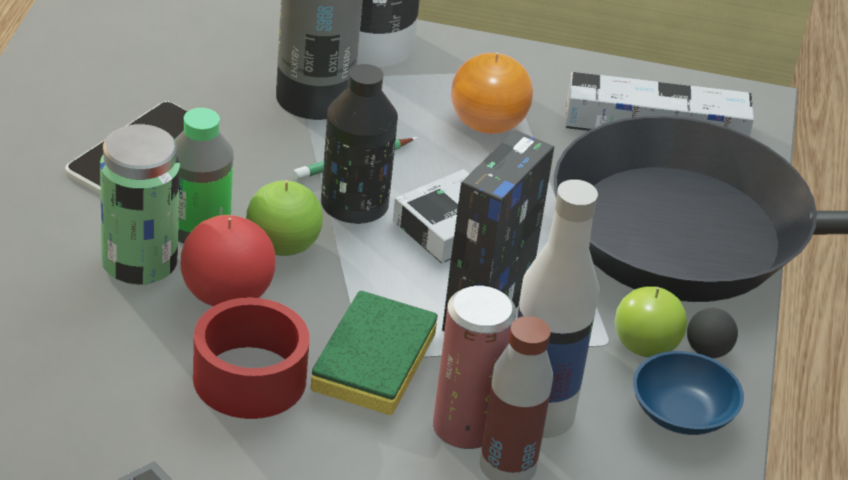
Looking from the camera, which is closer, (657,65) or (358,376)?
(358,376)

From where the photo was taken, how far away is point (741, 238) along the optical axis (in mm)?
1898

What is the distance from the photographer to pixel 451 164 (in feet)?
6.394

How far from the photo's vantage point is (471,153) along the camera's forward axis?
6.446 ft

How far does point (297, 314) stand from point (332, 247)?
0.513ft

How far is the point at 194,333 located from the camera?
1.667 m

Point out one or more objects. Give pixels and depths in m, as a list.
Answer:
- bottle (203, 171): 1.773 m
- jar (139, 204): 1.715 m

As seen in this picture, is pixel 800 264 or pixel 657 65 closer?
pixel 657 65

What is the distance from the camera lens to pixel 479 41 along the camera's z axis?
2114 mm

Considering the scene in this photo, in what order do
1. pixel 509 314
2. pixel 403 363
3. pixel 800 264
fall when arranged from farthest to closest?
pixel 800 264, pixel 403 363, pixel 509 314

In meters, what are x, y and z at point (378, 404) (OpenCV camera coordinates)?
(-0.037, 0.133, 1.676)

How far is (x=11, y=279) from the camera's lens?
5.806ft

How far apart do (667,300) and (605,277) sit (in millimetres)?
112

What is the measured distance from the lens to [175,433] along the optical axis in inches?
64.82

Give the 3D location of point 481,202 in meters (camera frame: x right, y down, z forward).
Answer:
(0.046, -0.030, 1.663)

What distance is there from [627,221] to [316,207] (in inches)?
11.71

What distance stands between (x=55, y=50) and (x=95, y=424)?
521mm

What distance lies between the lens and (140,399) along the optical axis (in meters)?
1.672
